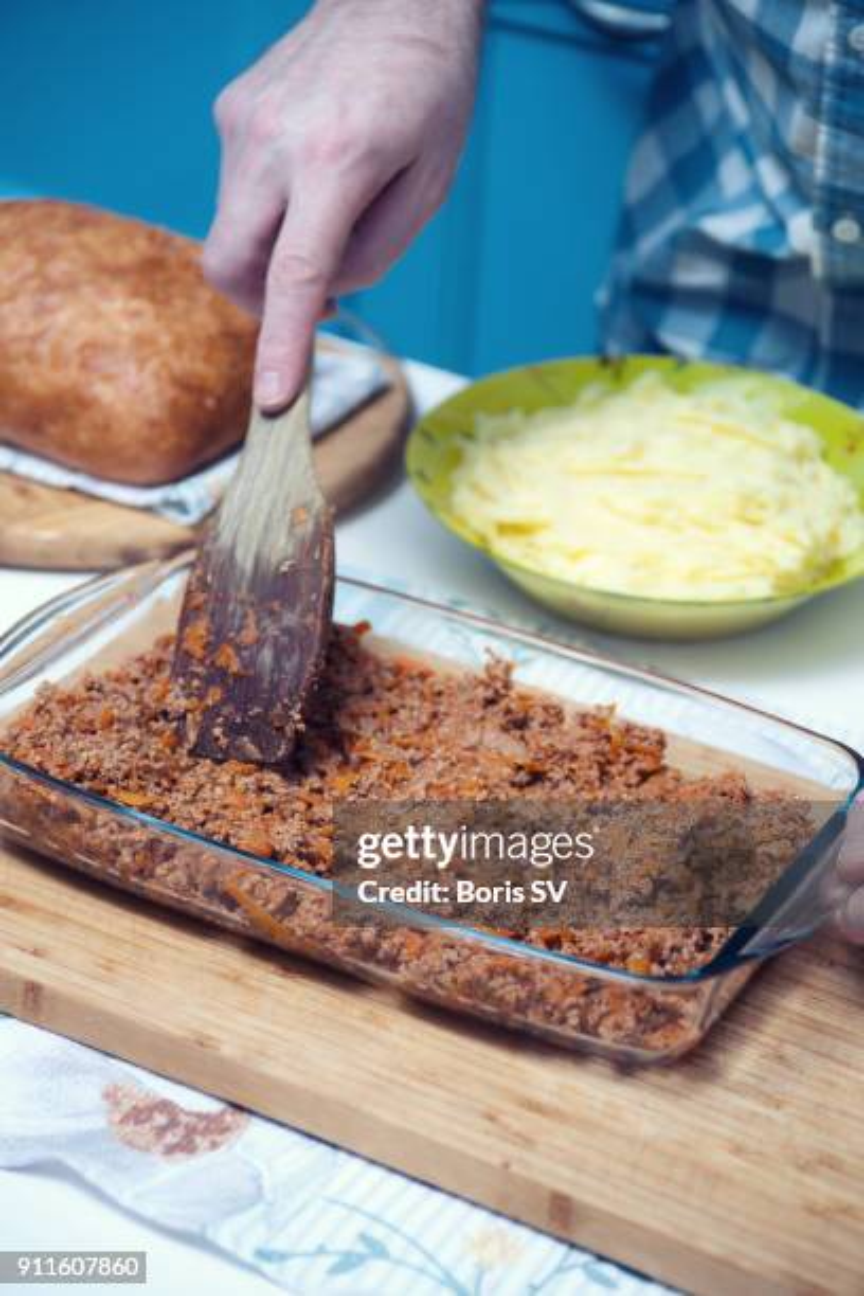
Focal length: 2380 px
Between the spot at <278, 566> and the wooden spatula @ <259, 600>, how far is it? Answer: 1.5 centimeters
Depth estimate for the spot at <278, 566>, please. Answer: 88.7 centimeters
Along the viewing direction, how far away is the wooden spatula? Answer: 88.5 centimeters
